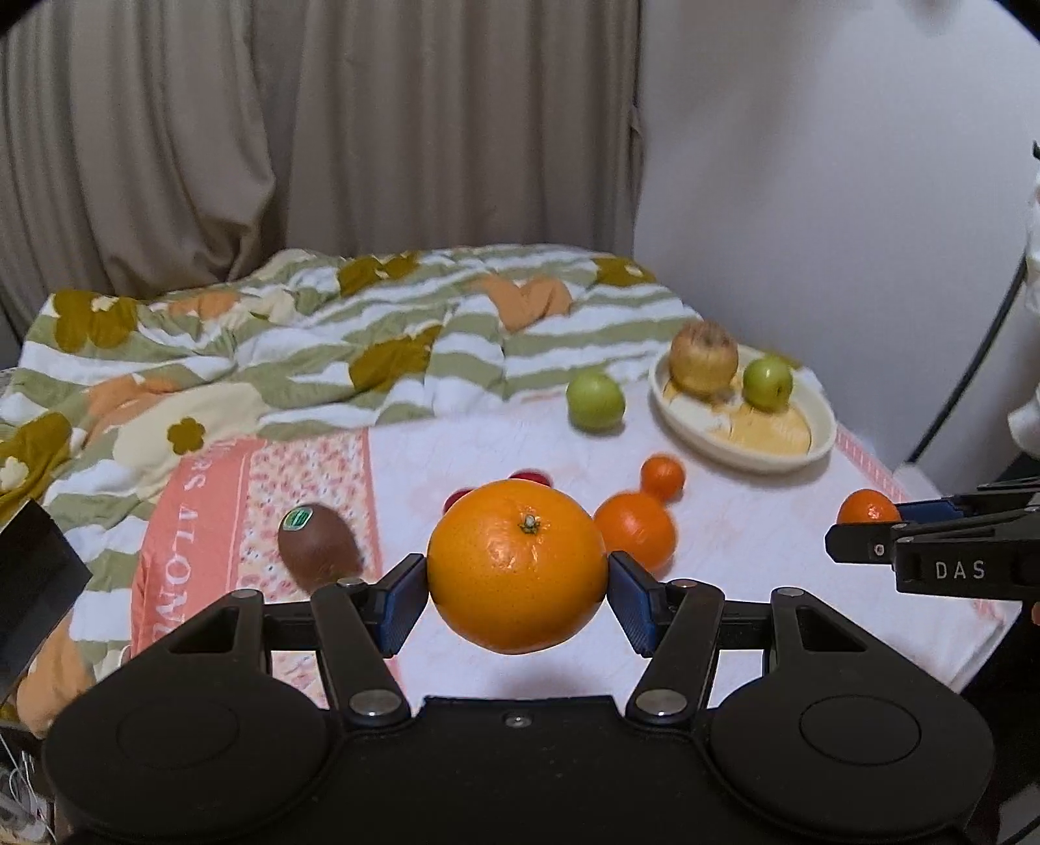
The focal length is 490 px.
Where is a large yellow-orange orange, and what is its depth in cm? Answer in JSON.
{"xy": [514, 558], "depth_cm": 12.8}
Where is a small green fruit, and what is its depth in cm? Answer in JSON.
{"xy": [593, 394], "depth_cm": 41.2}
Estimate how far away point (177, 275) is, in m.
1.05
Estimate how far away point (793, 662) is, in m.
0.07
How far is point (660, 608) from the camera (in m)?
0.11
